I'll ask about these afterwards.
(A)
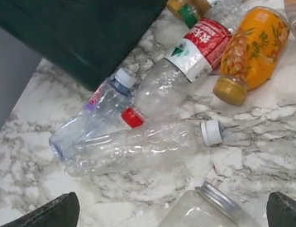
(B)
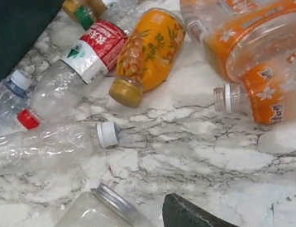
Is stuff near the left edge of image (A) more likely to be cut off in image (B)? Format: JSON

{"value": "yes"}

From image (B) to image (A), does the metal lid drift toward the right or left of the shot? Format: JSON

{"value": "right"}

